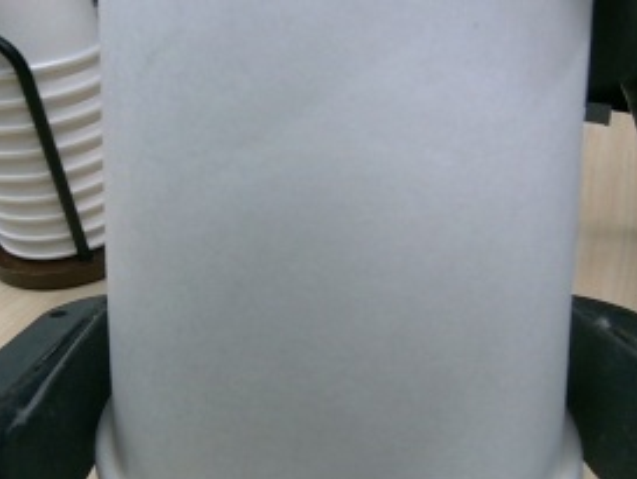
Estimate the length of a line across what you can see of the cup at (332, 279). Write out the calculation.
Physical span ≈ 6.4 cm
Edge pixels: (107, 277), (572, 282)
Span in the image = √((572 − 107)² + (282 − 277)²) = 465 px
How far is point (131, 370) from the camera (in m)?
0.070
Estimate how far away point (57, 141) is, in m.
0.239
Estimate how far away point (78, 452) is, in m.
0.077
